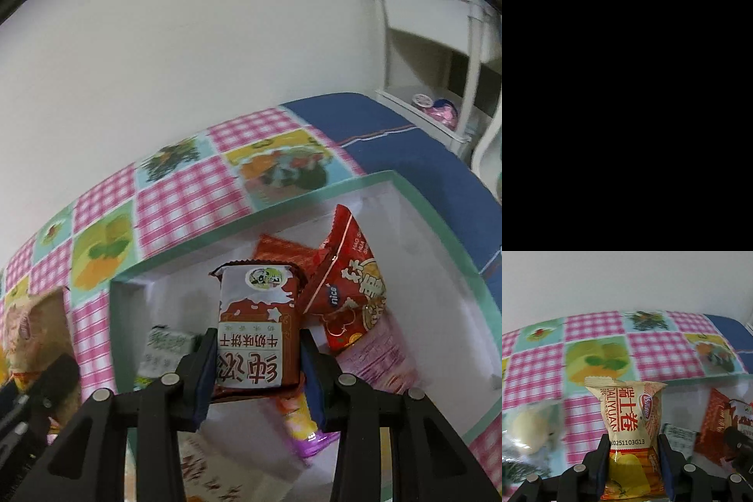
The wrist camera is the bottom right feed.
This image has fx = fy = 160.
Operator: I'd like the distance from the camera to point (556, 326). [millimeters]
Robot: That's 317 mm.
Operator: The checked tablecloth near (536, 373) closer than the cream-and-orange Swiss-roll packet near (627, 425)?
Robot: nope
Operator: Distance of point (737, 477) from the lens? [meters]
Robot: Its depth is about 0.056 m.
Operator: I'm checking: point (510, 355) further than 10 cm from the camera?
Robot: yep
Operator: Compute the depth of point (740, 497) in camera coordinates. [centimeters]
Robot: The camera is 4.2 cm from point (740, 497).
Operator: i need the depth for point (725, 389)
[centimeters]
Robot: About 24.7 cm.
